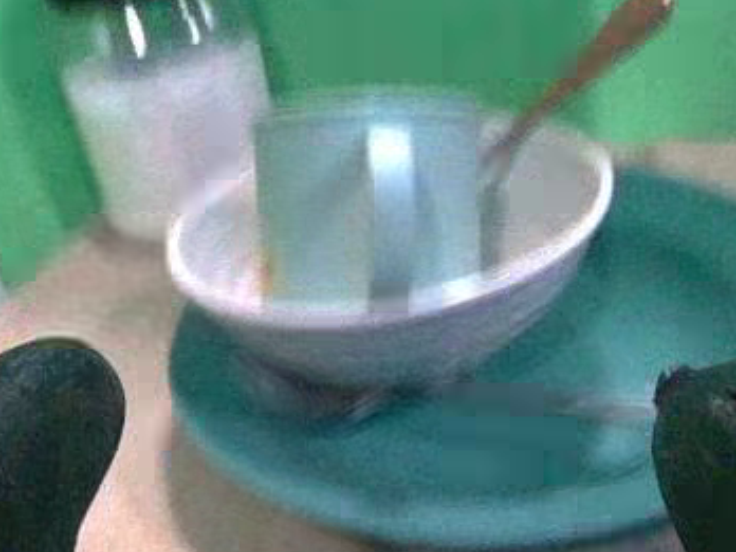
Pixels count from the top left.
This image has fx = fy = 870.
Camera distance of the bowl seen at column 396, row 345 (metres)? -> 0.239
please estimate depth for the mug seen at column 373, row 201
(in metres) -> 0.234
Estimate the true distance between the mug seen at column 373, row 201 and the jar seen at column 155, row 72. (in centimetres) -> 22.2
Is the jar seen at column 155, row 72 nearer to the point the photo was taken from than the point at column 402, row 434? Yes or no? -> no
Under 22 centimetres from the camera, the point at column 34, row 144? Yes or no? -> no
